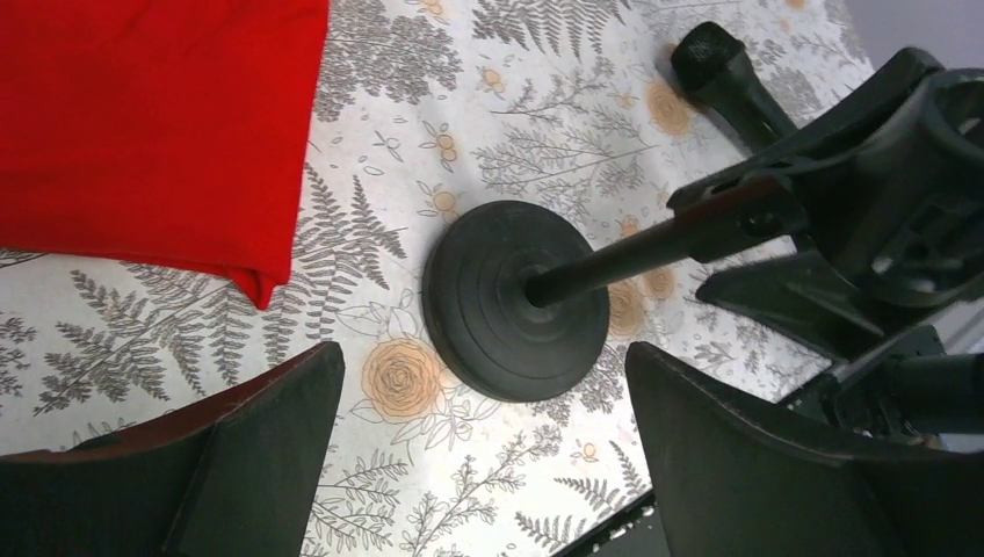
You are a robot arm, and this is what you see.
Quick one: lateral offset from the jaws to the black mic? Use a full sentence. The horizontal offset in the image from the tool tip to the black mic is 6.2 in to the right.
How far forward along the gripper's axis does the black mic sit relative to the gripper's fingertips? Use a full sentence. Depth-wise, along the approach, the black mic lies in front of the fingers by 10.9 in.
